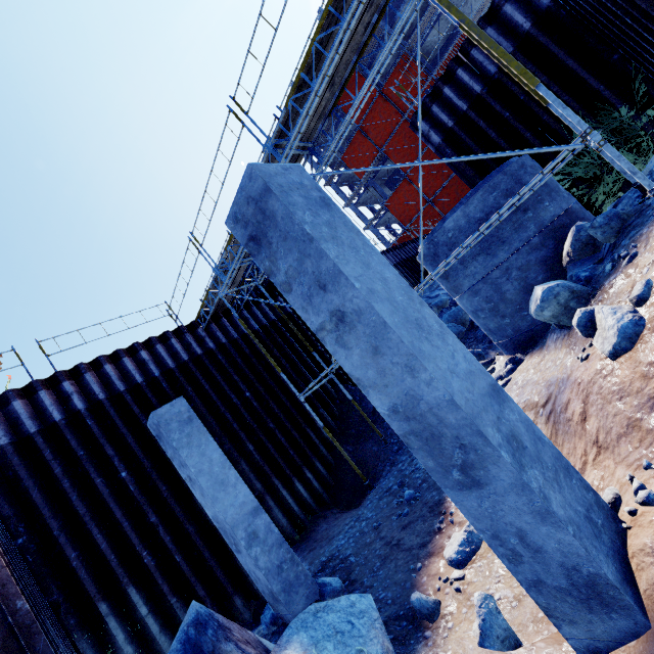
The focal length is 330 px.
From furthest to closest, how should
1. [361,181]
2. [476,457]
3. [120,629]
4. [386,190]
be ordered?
[386,190] > [361,181] > [120,629] > [476,457]

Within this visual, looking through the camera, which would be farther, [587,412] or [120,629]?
[120,629]

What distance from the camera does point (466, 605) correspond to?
3576mm

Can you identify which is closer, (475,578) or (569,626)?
(569,626)

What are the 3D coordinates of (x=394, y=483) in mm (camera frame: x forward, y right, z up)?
(7844, 1630, -3763)

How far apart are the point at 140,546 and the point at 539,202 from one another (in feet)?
38.0

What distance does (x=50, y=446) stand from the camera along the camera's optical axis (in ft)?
25.4

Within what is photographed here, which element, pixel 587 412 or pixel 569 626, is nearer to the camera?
pixel 569 626

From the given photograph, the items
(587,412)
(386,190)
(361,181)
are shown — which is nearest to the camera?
(587,412)

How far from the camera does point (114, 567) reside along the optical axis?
7.10 meters

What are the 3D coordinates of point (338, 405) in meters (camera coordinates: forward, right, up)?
(12.67, 0.46, -3.03)

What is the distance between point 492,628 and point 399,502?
177 inches

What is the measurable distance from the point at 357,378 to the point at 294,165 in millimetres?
1901

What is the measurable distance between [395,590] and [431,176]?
122ft

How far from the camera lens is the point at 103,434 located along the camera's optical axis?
8359 mm

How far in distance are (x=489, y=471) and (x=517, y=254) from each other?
239 inches

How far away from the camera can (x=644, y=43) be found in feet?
19.8

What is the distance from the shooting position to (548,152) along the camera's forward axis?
8.62 metres

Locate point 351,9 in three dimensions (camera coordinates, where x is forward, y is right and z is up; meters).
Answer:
(5.11, 0.38, 4.96)

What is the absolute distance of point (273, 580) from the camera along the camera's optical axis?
5.32 metres

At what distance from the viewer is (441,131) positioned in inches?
394

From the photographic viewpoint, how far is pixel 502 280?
7129 mm

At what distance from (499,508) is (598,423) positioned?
1900 mm
